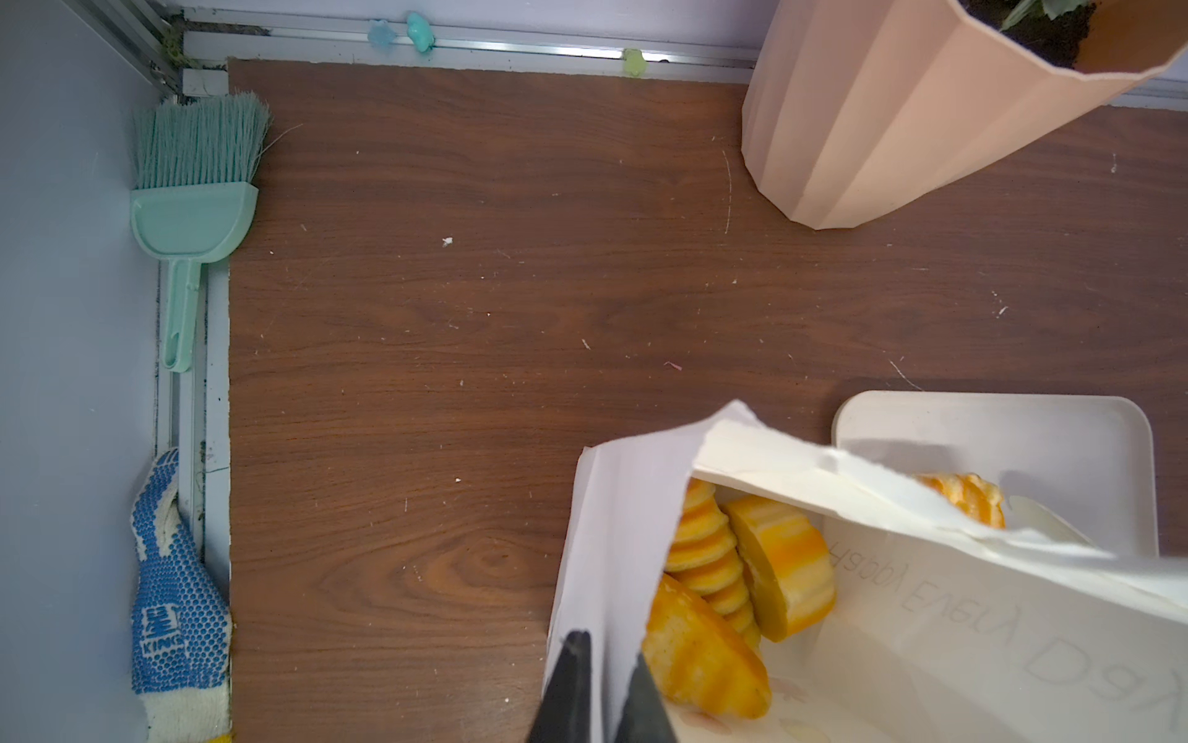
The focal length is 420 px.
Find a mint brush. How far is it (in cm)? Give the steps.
Pixel: (200, 143)
Endpoints: (192, 349), (204, 98)
Apparent span = √((204 − 192)² + (349 − 98)²) = 251 px
Actual span ≈ 18.5 cm
Distance = focal length × actual span / apparent span = 420 × 18.5 / 251 = 31.0 cm
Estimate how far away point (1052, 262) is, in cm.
39.6
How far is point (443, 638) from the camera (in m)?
0.309
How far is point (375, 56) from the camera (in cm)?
35.7
